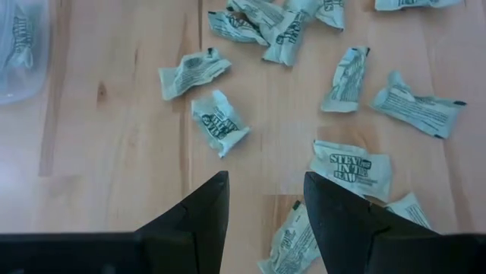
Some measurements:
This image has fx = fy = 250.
Width of the green packet at (216, 118) please. Report lengths in centimetres. Return JSON. -> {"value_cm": 2.8}
